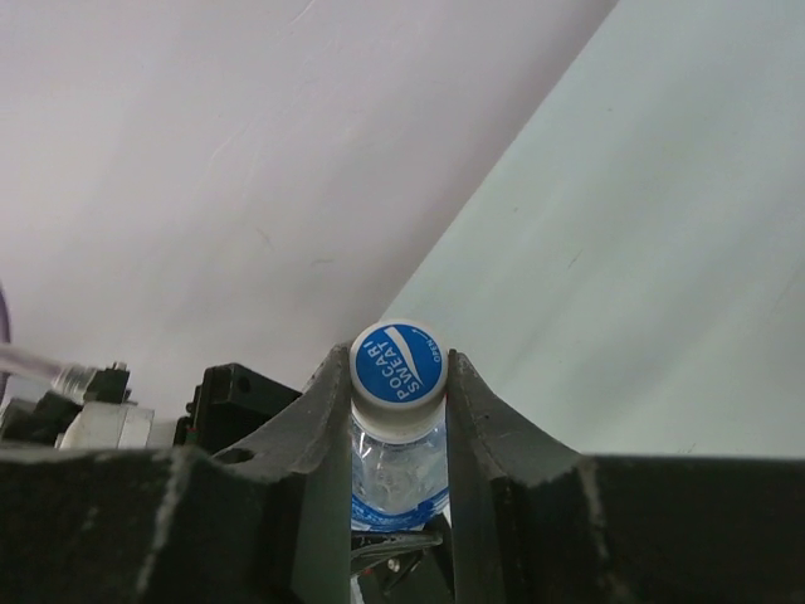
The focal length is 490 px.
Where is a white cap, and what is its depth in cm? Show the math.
Pixel: (398, 361)
Opposite edges: (398, 320), (398, 443)
Apparent size = 443 - 320 = 123 px
Real size ≈ 3.7 cm
Depth = focal length × real size / apparent size = 490 × 3.7 / 123 = 14.7 cm
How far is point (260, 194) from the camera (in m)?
0.700
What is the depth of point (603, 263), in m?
0.536
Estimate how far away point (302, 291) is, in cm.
80.1
